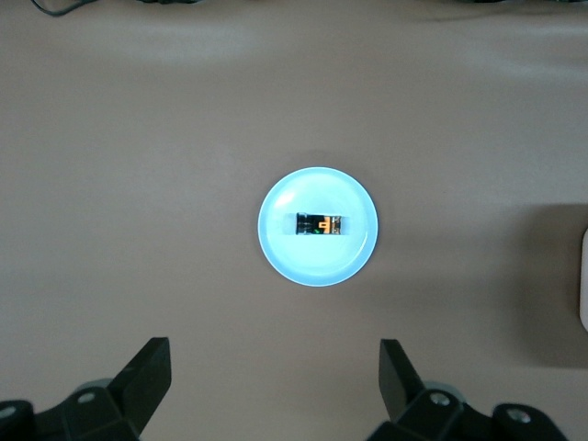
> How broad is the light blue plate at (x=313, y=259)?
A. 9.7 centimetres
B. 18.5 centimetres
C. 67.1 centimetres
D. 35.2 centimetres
B
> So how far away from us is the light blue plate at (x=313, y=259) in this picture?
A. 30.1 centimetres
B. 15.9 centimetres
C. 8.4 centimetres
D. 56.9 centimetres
D
